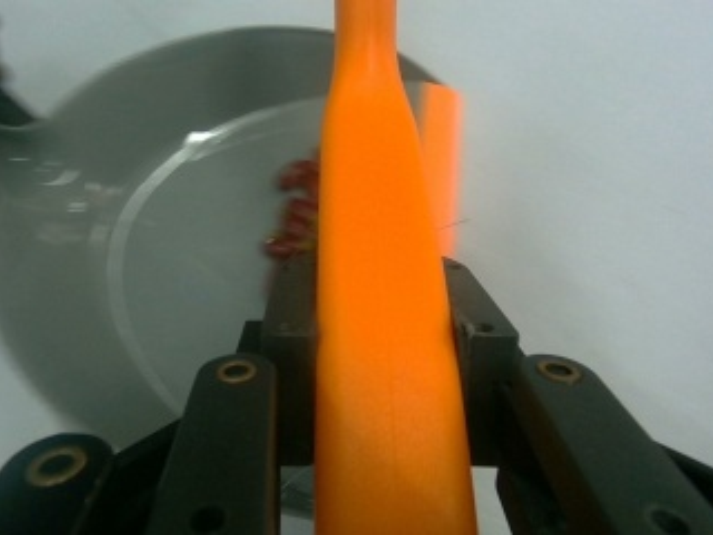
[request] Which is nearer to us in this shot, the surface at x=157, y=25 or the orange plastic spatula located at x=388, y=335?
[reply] The orange plastic spatula located at x=388, y=335.
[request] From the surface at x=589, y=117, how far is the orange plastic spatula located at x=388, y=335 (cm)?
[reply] 17.2 cm.
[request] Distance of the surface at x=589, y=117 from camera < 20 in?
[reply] Yes.
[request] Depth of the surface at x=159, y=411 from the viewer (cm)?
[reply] 15.4 cm.
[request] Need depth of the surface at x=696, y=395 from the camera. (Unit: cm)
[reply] 15.0 cm.
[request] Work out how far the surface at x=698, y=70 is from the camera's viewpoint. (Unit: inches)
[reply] 8.5 in.
